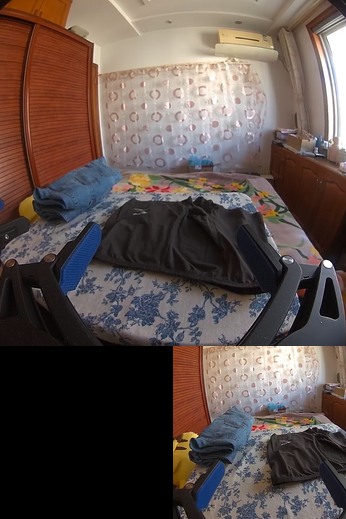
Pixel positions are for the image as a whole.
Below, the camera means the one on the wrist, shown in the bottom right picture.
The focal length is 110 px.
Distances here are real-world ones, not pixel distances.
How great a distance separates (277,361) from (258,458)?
6.713 feet

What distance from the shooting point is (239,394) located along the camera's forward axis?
209.8 centimetres

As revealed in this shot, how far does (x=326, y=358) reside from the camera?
1695 millimetres

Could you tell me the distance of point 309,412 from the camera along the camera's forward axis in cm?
217.9

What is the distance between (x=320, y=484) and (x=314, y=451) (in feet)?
0.432

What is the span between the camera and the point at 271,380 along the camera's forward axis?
198.8cm

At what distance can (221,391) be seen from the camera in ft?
6.782

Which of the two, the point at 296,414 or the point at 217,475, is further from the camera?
the point at 296,414

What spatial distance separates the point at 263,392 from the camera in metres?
2.093

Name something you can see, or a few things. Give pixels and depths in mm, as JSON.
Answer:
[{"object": "bed", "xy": [255, 505], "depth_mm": 225}]

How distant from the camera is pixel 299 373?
1877 mm

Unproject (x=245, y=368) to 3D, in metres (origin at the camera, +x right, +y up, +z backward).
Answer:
(-0.293, 1.197, -1.883)

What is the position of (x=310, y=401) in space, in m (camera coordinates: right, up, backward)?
(1.049, 0.647, -2.101)

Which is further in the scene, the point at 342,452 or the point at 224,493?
the point at 342,452

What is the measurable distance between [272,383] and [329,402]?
118.8 cm

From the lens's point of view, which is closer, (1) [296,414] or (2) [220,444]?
(2) [220,444]

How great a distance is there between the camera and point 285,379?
1966 mm

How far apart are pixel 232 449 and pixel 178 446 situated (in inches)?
21.08
